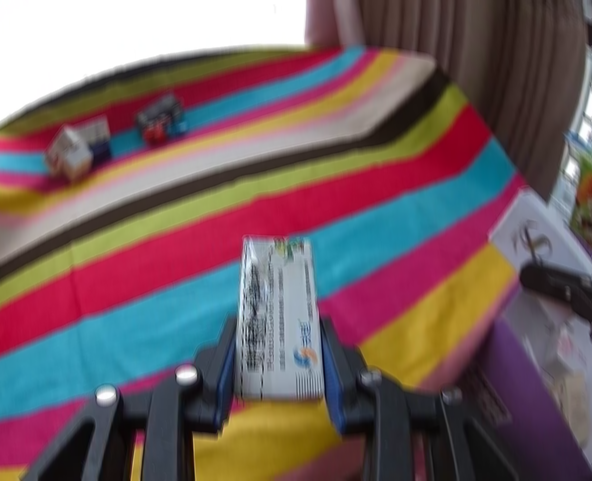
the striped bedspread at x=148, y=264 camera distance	20.1 centimeters
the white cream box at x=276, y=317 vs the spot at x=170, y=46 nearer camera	The white cream box at x=276, y=317
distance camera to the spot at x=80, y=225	23.5 centimeters
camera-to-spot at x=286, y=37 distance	51.9 centimeters
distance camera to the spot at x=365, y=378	7.4 centimeters
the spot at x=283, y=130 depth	40.6 centimeters
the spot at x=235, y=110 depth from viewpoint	44.8 centimeters
